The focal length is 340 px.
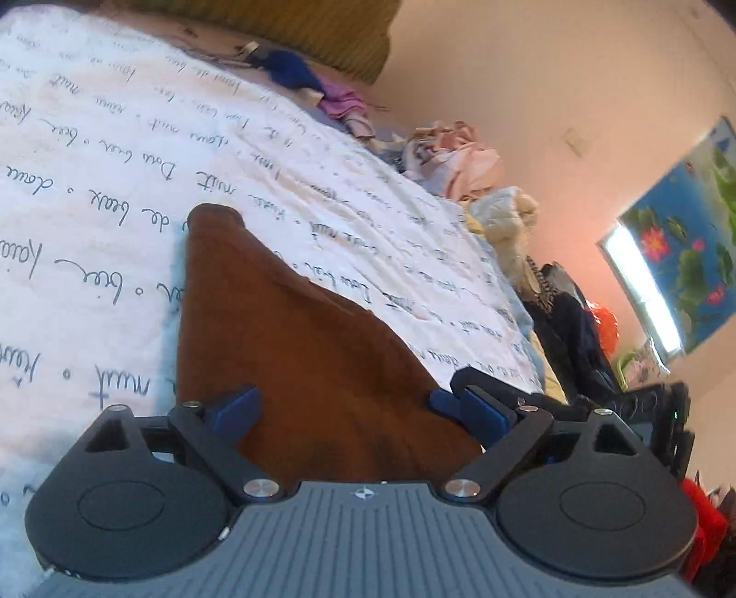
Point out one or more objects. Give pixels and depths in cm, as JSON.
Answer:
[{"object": "white printed bedspread", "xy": [92, 152], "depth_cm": 19.7}, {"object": "brown knit garment", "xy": [295, 341], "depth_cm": 21.9}]

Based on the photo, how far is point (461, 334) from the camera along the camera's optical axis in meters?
0.44

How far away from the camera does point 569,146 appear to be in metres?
1.63

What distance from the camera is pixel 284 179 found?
0.36 meters

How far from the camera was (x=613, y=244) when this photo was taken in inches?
68.60

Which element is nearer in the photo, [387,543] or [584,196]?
[387,543]

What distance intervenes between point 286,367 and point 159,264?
0.370ft

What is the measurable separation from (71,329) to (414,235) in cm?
47.4

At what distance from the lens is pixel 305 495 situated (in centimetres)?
5.9

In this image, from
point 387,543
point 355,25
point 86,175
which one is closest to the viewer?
point 387,543

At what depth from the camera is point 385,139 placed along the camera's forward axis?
1131mm

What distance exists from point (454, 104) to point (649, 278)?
172.0 cm

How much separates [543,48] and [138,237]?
7.635 ft

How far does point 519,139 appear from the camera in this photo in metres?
1.73

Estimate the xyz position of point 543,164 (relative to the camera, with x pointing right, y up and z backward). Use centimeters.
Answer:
(110.0, 86.9, -173.5)

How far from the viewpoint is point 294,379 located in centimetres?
20.0

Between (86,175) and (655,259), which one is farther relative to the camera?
(655,259)

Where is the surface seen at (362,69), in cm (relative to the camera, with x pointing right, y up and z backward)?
(0.2, 137.0, -162.6)
